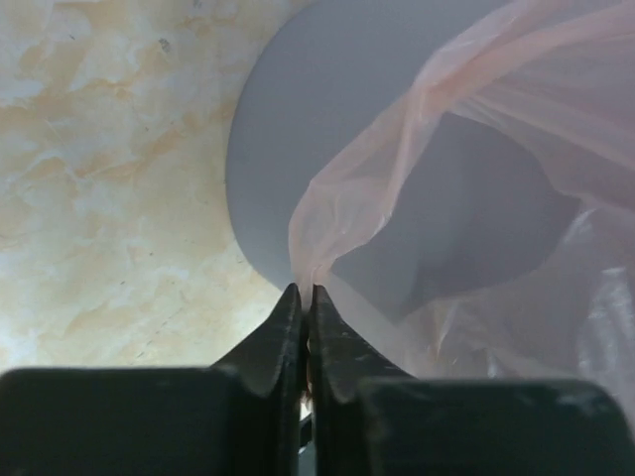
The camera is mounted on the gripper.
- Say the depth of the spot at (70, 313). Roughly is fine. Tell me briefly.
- The spot at (70, 313) sits about 18cm away.
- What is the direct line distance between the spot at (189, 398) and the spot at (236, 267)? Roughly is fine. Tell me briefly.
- Estimated: 22cm.
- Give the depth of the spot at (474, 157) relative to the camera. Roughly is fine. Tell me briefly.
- I'd say 19cm.
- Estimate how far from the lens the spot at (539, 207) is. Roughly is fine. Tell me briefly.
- Close to 18cm.
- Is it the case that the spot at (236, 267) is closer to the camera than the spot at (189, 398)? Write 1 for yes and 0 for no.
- 0
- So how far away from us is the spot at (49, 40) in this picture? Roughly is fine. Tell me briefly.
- It's 15cm away.
